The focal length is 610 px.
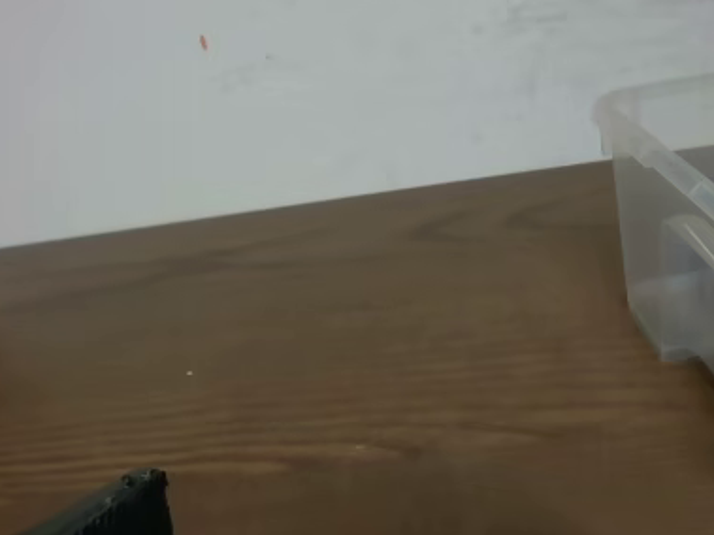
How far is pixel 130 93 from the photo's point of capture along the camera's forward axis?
1.990 ft

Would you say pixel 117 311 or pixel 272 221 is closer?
pixel 117 311

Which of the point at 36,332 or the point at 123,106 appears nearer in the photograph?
the point at 36,332

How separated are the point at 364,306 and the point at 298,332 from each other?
0.168ft

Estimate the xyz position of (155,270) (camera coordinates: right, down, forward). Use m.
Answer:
(-0.179, 0.003, 0.587)

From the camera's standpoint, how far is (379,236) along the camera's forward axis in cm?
54.9

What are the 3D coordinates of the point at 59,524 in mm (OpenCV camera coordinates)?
(-37, 32, 82)

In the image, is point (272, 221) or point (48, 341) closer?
point (48, 341)

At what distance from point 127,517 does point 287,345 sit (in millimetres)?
350

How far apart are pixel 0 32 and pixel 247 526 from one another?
1.675 feet

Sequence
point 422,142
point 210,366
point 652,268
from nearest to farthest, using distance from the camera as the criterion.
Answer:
point 652,268 → point 210,366 → point 422,142

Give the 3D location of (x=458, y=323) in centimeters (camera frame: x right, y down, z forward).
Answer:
(7.0, 3.8, 41.2)

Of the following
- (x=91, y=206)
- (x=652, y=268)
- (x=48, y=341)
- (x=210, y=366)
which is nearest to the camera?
(x=652, y=268)

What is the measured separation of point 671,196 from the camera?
0.255 meters

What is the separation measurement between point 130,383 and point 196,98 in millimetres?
285

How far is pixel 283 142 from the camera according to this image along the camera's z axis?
2.004ft

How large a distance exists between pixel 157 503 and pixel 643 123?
0.327 meters

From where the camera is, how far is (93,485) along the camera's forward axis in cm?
36.4

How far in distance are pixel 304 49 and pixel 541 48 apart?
21.2cm

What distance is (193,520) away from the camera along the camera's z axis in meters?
0.323

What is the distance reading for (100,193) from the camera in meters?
0.667

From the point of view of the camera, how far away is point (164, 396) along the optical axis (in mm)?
420

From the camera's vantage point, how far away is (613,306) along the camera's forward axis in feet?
1.273
